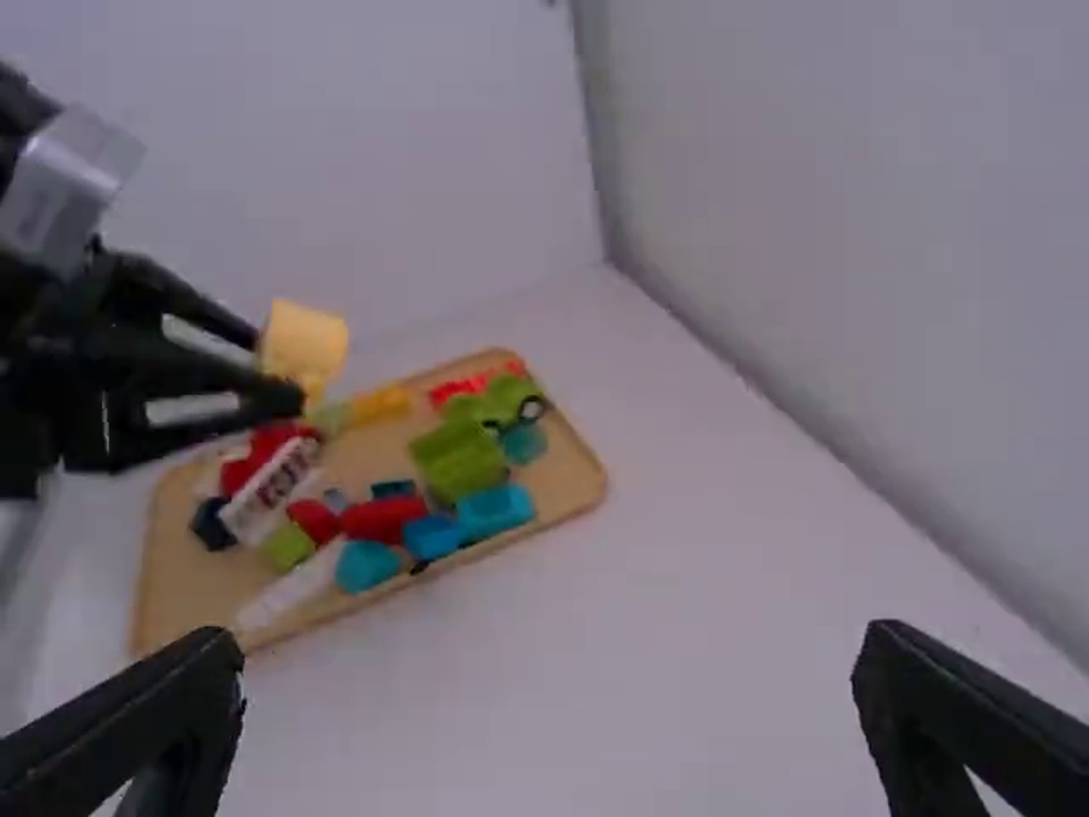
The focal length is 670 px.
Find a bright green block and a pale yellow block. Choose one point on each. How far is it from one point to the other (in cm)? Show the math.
Bright green block: at (290, 545), depth ≈ 52.2 cm
Pale yellow block: at (303, 341), depth ≈ 27.9 cm
Offset in the image plane ≈ 16.6 cm
Depth offset = 52.2 - 27.9 = 24.3 cm
Total distance = √(offset in the image plane² + depth offset²) = √(16.6² + 24.3²) = 29.4 cm
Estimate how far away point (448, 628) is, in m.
0.463
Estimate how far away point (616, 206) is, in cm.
82.0
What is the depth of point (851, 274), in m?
0.474
